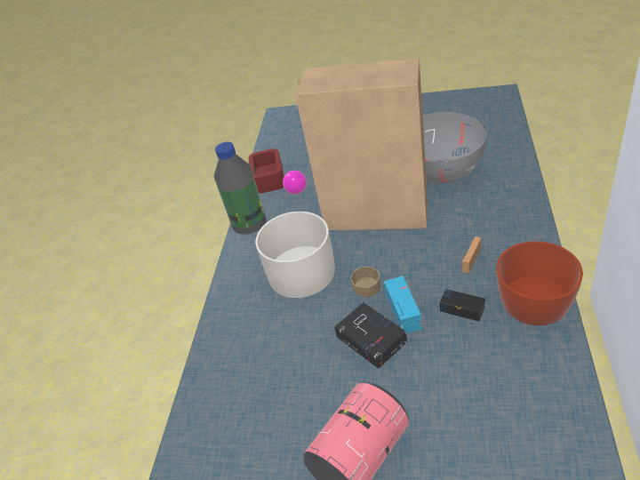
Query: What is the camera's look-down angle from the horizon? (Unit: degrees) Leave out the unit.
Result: 42
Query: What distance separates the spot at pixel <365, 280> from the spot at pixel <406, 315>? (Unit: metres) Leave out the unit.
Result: 0.118
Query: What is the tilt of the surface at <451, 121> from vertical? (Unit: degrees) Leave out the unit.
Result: 6
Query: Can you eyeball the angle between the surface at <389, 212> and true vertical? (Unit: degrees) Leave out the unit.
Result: 0
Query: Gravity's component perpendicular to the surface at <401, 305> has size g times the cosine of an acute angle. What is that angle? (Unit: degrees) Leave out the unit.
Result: 1
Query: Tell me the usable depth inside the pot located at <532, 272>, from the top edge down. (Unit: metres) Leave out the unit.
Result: 0.057
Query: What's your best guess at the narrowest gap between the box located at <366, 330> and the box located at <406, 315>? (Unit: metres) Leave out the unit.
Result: 0.005
